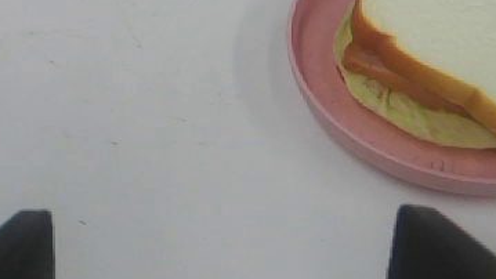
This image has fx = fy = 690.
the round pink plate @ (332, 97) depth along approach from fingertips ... 28.9 cm
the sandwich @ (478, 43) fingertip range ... 31.0 cm
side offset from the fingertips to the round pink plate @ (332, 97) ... 7.4 cm to the right
